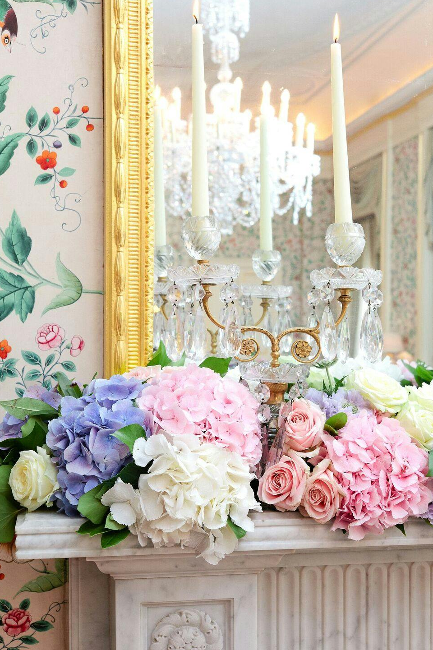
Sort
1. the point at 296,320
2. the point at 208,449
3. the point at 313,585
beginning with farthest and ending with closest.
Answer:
the point at 296,320 > the point at 313,585 > the point at 208,449

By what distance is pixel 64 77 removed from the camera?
2.97 feet

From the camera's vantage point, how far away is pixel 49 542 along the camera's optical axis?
665 mm

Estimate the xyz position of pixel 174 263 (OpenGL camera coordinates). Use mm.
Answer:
(-64, 94, -952)

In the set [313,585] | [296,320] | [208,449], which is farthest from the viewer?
[296,320]

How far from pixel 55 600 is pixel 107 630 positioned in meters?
0.10

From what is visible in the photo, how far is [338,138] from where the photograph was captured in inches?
30.7

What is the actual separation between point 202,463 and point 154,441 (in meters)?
0.06

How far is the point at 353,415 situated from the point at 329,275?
171 millimetres

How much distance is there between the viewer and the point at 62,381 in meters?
0.82

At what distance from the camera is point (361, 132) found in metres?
1.02

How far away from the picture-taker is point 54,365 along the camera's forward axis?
3.00 feet

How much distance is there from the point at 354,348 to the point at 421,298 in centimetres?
15

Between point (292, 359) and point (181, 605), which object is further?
point (292, 359)

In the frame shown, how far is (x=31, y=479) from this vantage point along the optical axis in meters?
0.69

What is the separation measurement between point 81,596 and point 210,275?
478 millimetres

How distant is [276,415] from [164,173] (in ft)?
1.37

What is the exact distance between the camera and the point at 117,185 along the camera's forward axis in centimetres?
90

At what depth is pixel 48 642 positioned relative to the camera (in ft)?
2.95

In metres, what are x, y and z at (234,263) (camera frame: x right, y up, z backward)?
(0.03, 0.10, -0.97)

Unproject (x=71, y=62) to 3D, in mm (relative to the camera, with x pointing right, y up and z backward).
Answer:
(-213, 385, -908)

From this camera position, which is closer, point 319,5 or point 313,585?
point 313,585

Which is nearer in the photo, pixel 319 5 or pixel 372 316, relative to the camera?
pixel 372 316
